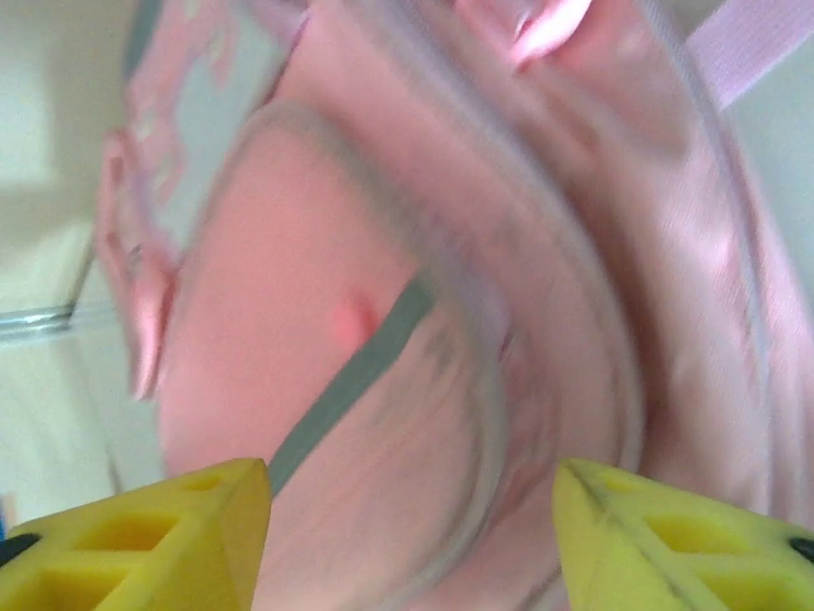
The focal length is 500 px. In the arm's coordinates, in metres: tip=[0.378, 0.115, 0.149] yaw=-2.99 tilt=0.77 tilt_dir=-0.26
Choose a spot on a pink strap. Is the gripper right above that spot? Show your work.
Pink strap: at (747, 37)
Spot straight below the gripper: (646, 345)
Offset right in the picture ~ 0.023 m
Offset up in the picture ~ 0.105 m
Picture right, in the arm's axes = (cos(yaw), sin(yaw)) = (cos(-2.99), sin(-2.99)) = (-0.989, -0.151)
Picture up, in the arm's axes = (-sin(yaw), cos(yaw)) = (0.151, -0.989)
Move = offset right * picture right + offset up * picture up = 0.023 * (-0.989, -0.151) + 0.105 * (0.151, -0.989) = (-0.007, -0.107) m
Target = tip + move = (0.378, 0.115) + (-0.007, -0.107) = (0.371, 0.008) m
Distance to move = sqrt((-0.007)**2 + (-0.107)**2) = 0.107 m
Lined up (within 0.02 m)? 0.107 >= 0.02, so no
